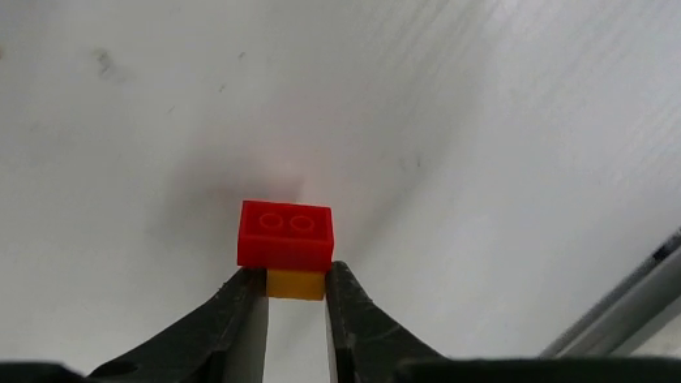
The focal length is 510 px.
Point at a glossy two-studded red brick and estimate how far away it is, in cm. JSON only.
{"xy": [279, 235], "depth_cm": 13.0}
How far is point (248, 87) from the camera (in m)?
0.133
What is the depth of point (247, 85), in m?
0.133
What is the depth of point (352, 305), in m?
0.105
